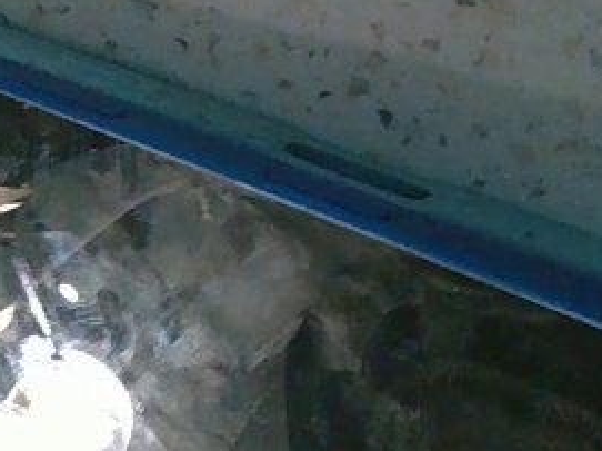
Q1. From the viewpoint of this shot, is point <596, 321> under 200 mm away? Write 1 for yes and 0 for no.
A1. 1

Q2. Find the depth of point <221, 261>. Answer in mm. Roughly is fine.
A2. ~124 mm.

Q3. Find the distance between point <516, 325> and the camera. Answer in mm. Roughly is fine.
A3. ~105 mm.

